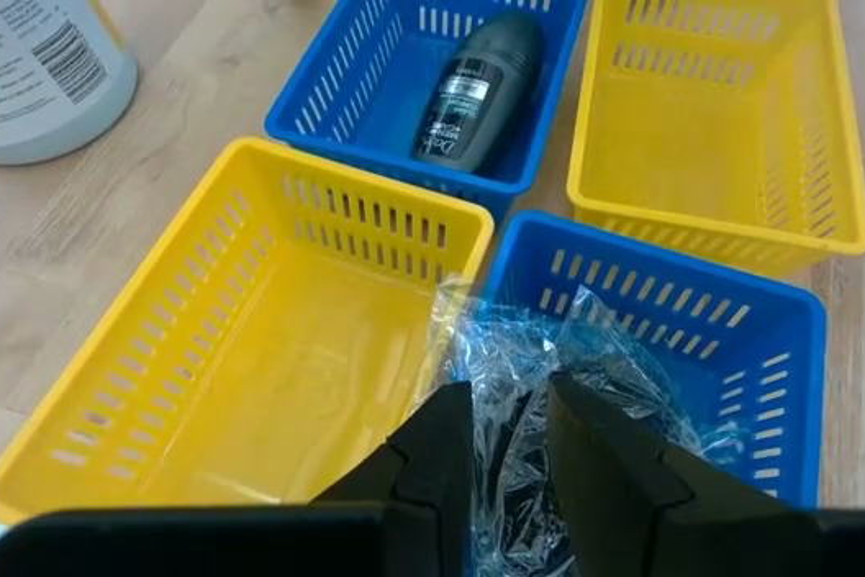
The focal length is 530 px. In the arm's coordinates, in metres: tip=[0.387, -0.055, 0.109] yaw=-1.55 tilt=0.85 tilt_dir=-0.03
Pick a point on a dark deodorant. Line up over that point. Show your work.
Dark deodorant: pixel (477, 90)
Spot straight below the gripper: (486, 441)
Error right in the image ~ 0.004 m
Error up in the image ~ 0.171 m
Image right, in the arm's axes = (cos(yaw), sin(yaw)) = (cos(-1.55), sin(-1.55)) = (0.021, -1.000)
Image up, in the arm's axes = (-sin(yaw), cos(yaw)) = (1.000, 0.021)
Move = error right * image right + error up * image up = 0.004 * (0.021, -1.000) + 0.171 * (1.000, 0.021) = (0.171, 0.000) m
New position = tip + move = (0.387, -0.055) + (0.171, 0.000) = (0.558, -0.055) m
Length of the move = sqrt(0.171**2 + 0.000**2) = 0.171 m
Lined up already (within 0.02 m)? 0.171 >= 0.02, so no
